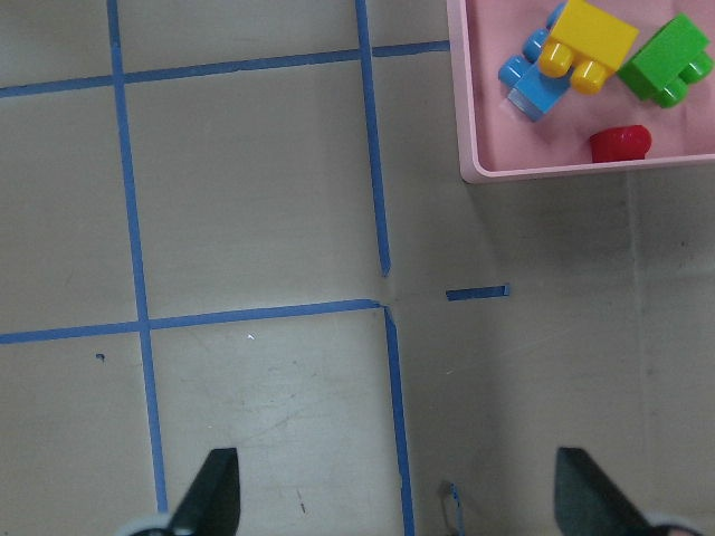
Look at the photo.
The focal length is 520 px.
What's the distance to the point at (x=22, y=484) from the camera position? ~49.4 cm
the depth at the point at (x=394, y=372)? ~48.5 cm
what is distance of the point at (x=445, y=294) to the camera ~48.2 cm
